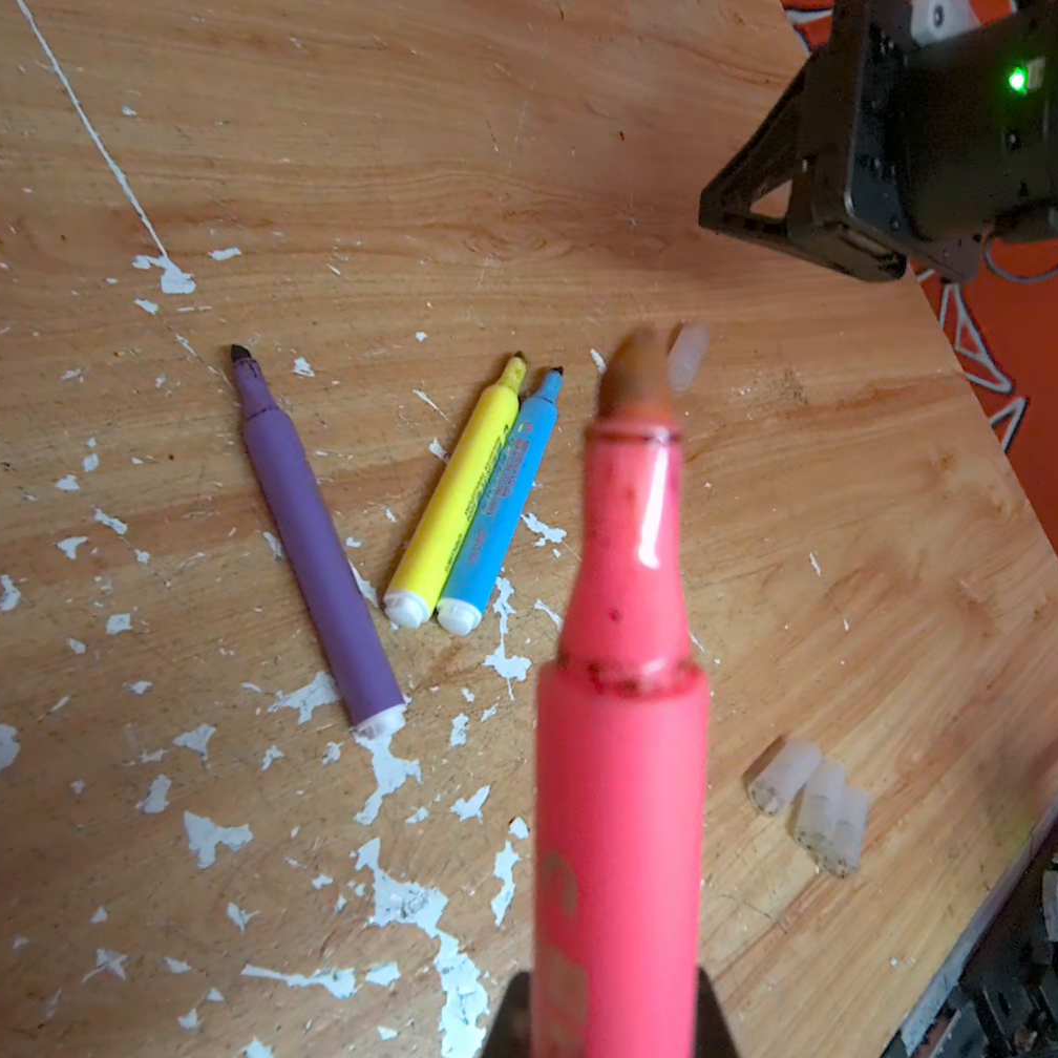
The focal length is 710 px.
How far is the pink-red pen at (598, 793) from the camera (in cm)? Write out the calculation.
Real span ≈ 1.4 cm
Opposite edges: (537, 792), (705, 796)
Span in pixels = √((705 - 537)² + (796 - 792)²) = 168 px
Distance from the camera = focal length · real span / span in pixels = 710 · 1.4 / 168 = 5.9 cm
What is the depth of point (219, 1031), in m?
0.173
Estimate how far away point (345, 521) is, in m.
0.233
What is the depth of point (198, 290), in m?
0.229
